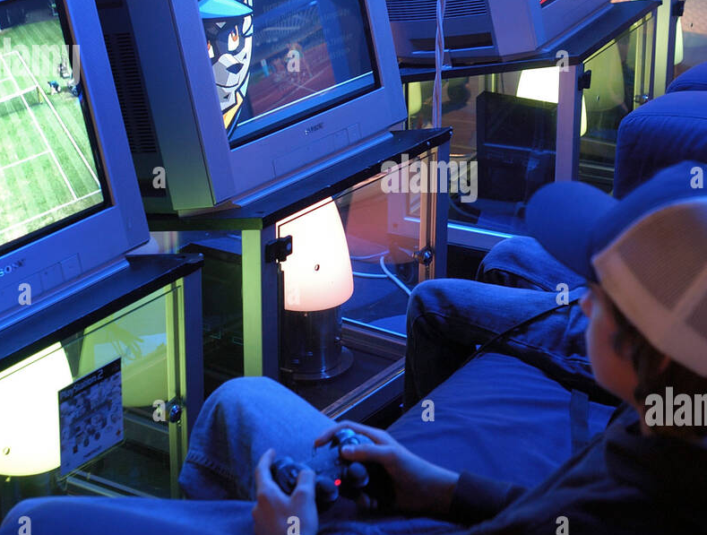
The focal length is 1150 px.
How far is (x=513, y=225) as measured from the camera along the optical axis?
2764 mm

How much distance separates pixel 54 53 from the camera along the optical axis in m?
1.57

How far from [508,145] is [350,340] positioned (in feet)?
2.52

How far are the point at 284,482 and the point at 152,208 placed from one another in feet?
2.17

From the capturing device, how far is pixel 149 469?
1.72 metres

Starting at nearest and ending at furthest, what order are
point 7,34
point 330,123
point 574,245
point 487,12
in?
point 574,245 → point 7,34 → point 330,123 → point 487,12

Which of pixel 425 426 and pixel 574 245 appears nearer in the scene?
pixel 574 245

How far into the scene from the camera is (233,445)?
1.46 metres

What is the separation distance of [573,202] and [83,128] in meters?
0.78

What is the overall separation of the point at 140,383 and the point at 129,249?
19 cm

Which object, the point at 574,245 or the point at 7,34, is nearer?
the point at 574,245

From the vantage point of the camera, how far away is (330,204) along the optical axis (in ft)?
6.36

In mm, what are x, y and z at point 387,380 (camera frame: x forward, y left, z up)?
(2098, -62, -204)

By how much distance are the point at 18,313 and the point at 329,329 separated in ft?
2.23

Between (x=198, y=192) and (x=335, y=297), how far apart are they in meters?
0.39

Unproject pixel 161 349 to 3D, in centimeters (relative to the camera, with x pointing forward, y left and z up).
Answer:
(168, 27, -12)

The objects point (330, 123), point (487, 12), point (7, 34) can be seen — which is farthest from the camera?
point (487, 12)

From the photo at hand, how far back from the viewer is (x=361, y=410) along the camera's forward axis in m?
2.04

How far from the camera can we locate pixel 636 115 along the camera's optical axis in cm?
228

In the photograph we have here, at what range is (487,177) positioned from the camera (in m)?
2.74

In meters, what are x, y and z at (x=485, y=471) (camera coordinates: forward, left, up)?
(1.53, -0.17, -0.27)

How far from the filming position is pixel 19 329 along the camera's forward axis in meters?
1.48

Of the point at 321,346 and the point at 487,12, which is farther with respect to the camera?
the point at 487,12
